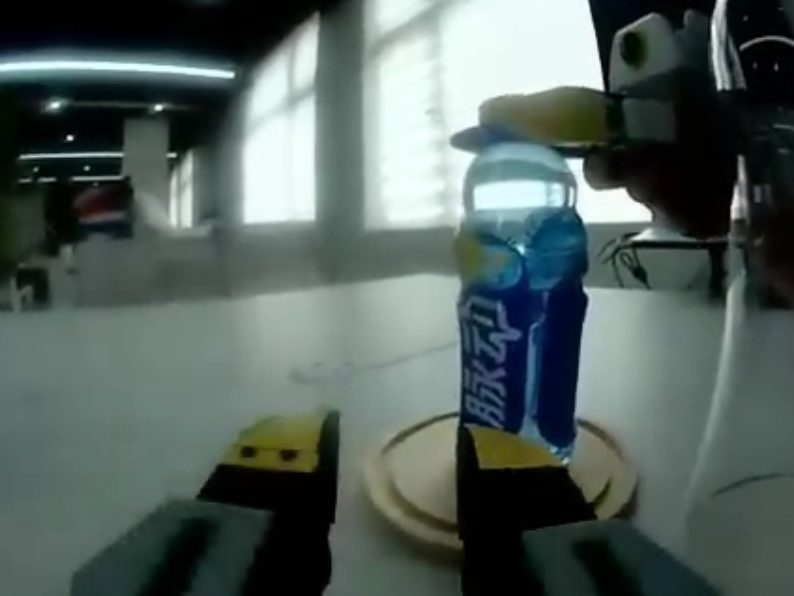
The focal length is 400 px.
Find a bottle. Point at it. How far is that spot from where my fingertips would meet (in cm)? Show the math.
Where the fingertips would meet: pixel (405, 401), depth ≈ 12.4 cm
Bottle: pixel (521, 238), depth ≈ 17.4 cm
Forward = object depth − fingertip depth = 17.4 − 12.4 = 5.0 cm
Right of the fingertips ≈ 5.1 cm
Down from the fingertips ≈ -5.5 cm
Distance = √(forward² + right² + down²) = √(5.0² + 5.1² + (-5.5)²) = 9.0 cm
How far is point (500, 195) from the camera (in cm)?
17.7
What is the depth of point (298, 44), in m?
3.063
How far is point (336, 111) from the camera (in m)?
2.601
